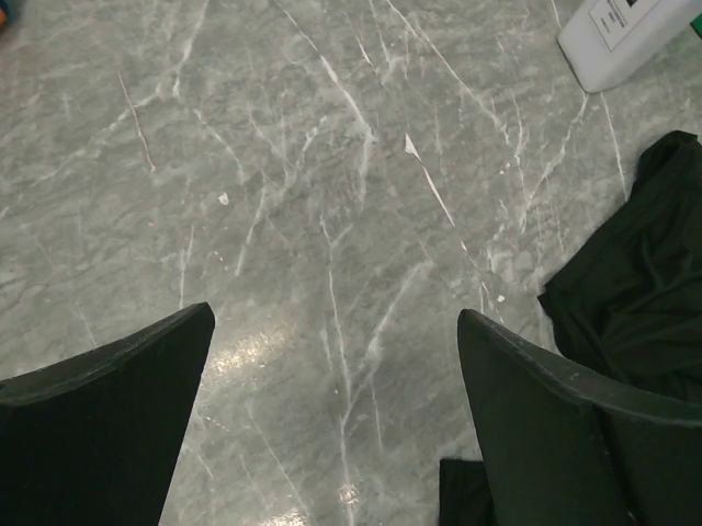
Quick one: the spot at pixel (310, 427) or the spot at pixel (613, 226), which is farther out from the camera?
The spot at pixel (613, 226)
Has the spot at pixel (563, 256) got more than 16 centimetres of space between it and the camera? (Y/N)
Y
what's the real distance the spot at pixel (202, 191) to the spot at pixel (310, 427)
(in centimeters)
21.9 centimetres
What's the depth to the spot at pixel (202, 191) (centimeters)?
37.2 centimetres
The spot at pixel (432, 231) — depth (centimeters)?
38.5 centimetres
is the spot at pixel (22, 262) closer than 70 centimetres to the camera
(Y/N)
Y
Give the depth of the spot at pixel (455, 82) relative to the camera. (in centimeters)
42.3 centimetres
